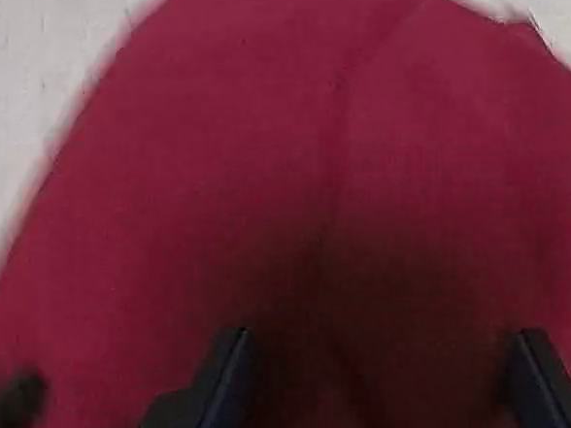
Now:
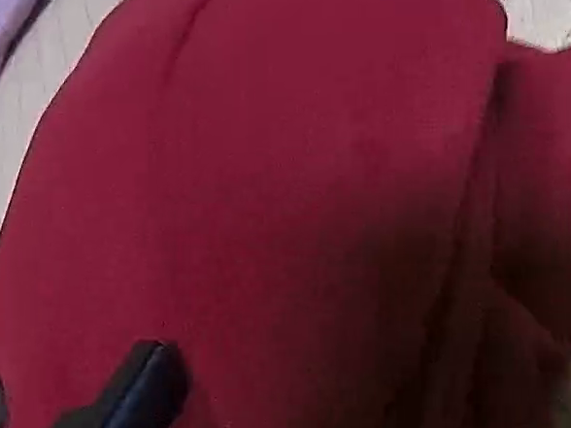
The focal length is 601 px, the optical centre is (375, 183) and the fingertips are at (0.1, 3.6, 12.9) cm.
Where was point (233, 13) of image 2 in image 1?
[406, 55]
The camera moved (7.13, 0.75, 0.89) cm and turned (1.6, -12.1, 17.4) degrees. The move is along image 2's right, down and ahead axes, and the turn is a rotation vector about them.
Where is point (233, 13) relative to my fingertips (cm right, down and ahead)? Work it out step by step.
Match in image 1: (406, 55)
Lens distortion: small
Without the rotation = (406, 55) rotated by (-1.6, 12.1, -17.4) degrees = (495, 46)
Shift in x = 495 - 233 = 262 px
Pixels from centre = 495 - 375 = 120 px
Depth = (focal length × move right - pixels from centre × move ahead) / shift = (601 × 7.13 - 120 × 0.89) / 262 = (4285.13 - 106.8) / 262 = 4178.33 / 262 = 15.9 cm
Right of the camera ≈ -4.0 cm
Down from the camera ≈ -4.8 cm
From the fingertips = (right, down, depth) - fingertips = (-4.0, -4.8, 15.9) - (0.1, 3.6, 12.9) = (-4.1, -8.4, 3.0) cm
Is that point where the fingertips would close? no
